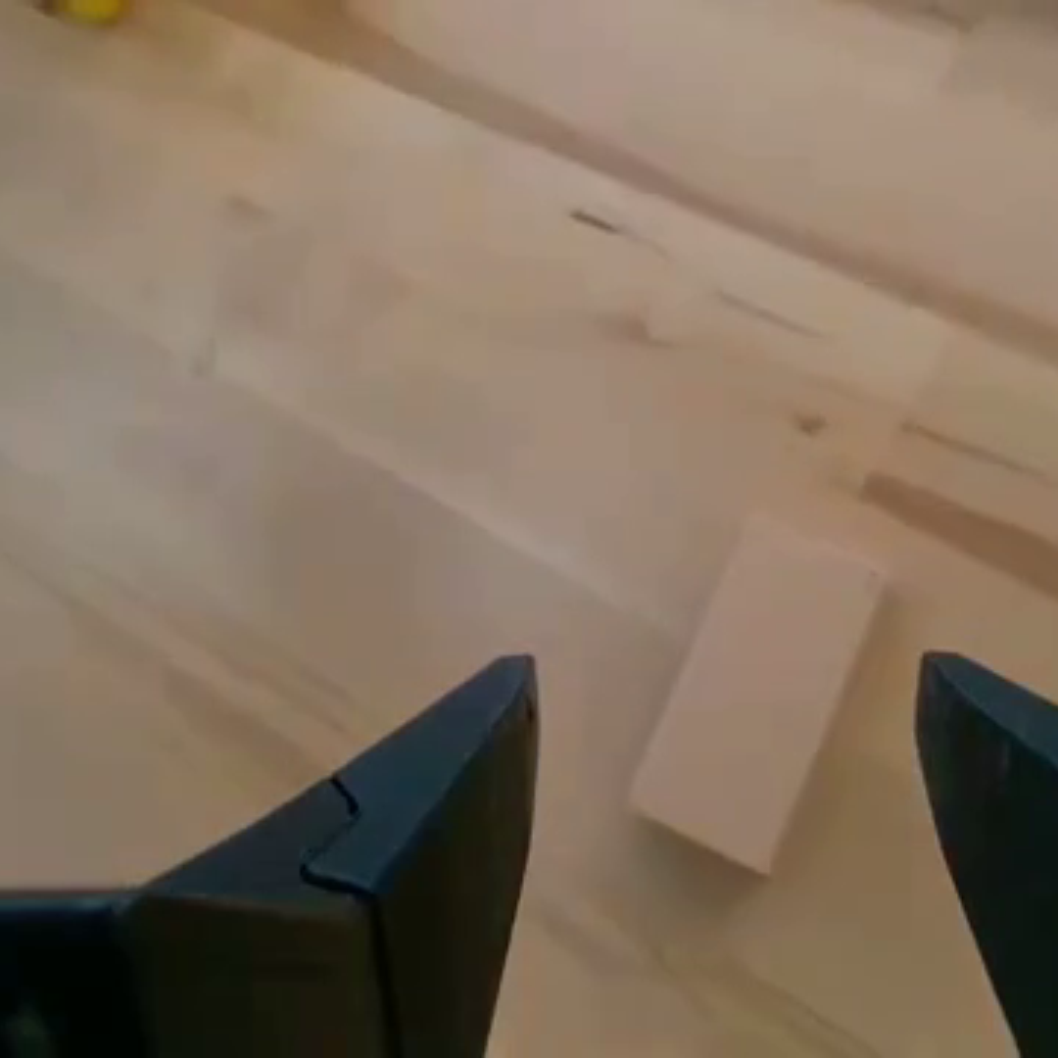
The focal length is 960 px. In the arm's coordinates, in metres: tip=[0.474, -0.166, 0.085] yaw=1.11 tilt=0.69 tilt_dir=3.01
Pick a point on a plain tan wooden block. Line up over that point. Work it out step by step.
Plain tan wooden block: pixel (756, 700)
Where the gripper would land: (808, 738)
Offset right in the picture: about -0.009 m
Offset up in the picture: about 0.007 m
Picture right, in the arm's axes = (cos(yaw), sin(yaw)) = (cos(1.11), sin(1.11)) = (0.445, 0.896)
Picture up, in the arm's axes = (-sin(yaw), cos(yaw)) = (-0.896, 0.445)
Move = offset right * picture right + offset up * picture up = -0.009 * (0.445, 0.896) + 0.007 * (-0.896, 0.445) = (-0.010, -0.005) m
Target = tip + move = (0.474, -0.166) + (-0.010, -0.005) = (0.464, -0.171) m
Distance to move = sqrt((-0.010)^2 + (-0.005)^2) = 0.011 m
Lined up to begin with (within 0.02 m)? 0.011 < 0.02, so yes
